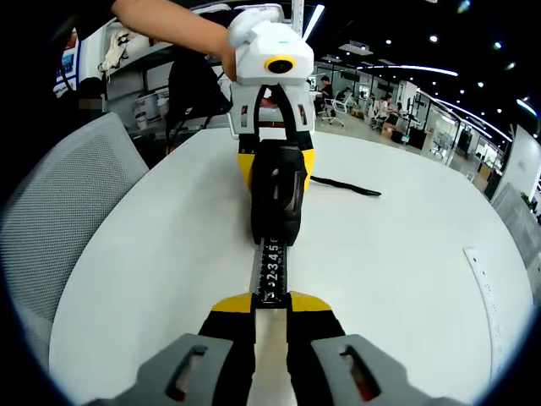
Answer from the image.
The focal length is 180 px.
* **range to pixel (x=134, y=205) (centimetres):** 21
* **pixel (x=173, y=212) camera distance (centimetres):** 21
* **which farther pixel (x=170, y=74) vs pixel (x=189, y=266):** pixel (x=170, y=74)
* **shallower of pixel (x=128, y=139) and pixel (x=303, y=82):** pixel (x=303, y=82)
